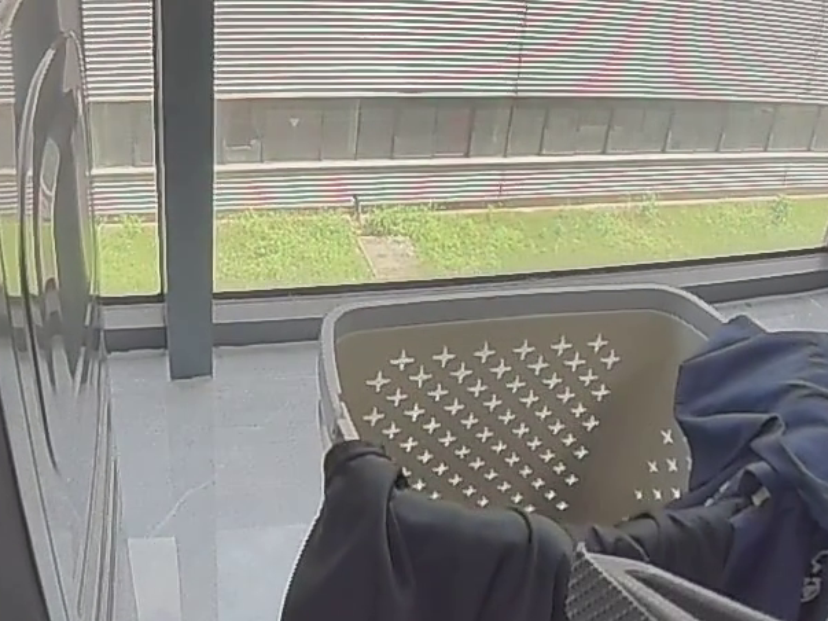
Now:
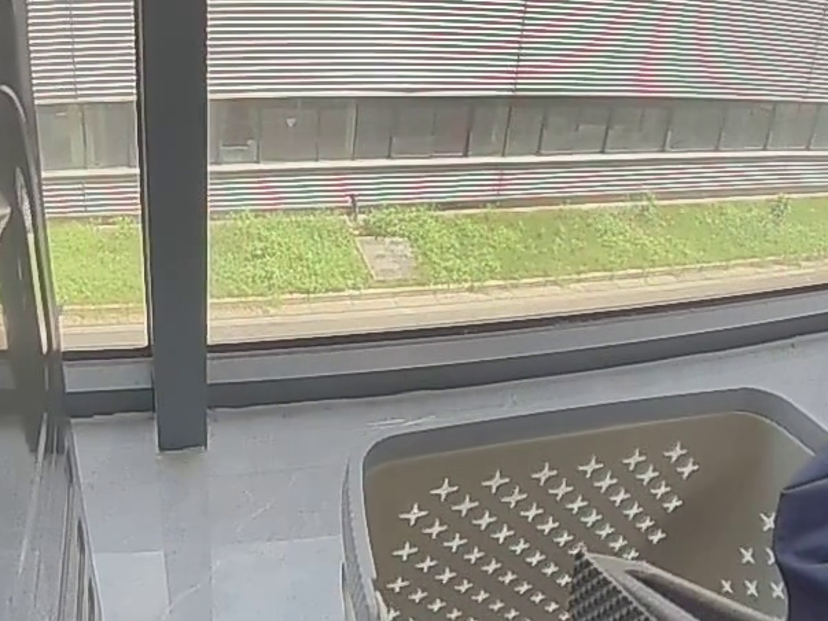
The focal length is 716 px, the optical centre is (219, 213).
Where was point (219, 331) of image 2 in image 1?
[223, 288]
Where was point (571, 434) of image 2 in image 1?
[505, 319]
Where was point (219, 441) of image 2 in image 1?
[222, 372]
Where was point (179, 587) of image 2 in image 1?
[187, 486]
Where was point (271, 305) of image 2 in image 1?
[268, 258]
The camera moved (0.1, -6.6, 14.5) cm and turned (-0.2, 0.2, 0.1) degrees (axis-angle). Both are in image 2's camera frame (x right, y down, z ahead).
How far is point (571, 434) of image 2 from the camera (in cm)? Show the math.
Same point in image 1: (505, 319)
Lens distortion: too large to triangulate
Depth ≈ 46.9 cm
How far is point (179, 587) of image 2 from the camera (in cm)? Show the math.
Same point in image 1: (187, 486)
Lens distortion: too large to triangulate
Depth ≈ 72.5 cm
